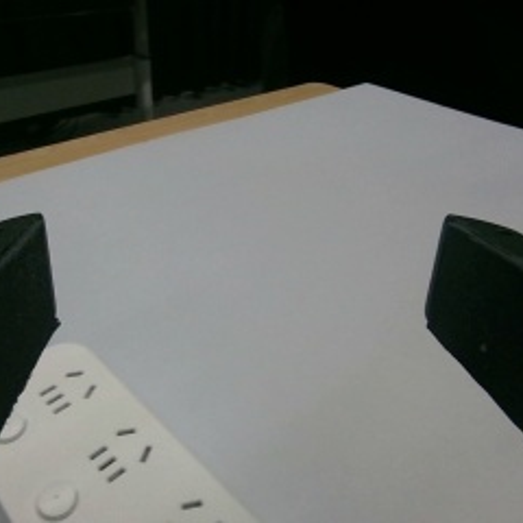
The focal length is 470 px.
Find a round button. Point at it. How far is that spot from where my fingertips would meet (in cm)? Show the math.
Where the fingertips would meet: pixel (249, 270), depth: about 11.2 cm
Round button: pixel (57, 500), depth: about 17.7 cm
Forward = object depth - fingertip depth = 17.7 - 11.2 = 6.5 cm
Right of the fingertips: about -6.6 cm
Down from the fingertips: about 8.8 cm
Total distance = sqrt(forward^2 + right^2 + down^2) = sqrt(6.5^2 + (-6.6)^2 + 8.8^2) = 12.8 cm
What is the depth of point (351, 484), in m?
0.217
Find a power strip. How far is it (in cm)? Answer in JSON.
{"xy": [90, 463], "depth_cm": 19.1}
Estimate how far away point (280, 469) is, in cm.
22.3
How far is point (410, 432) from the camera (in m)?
0.240
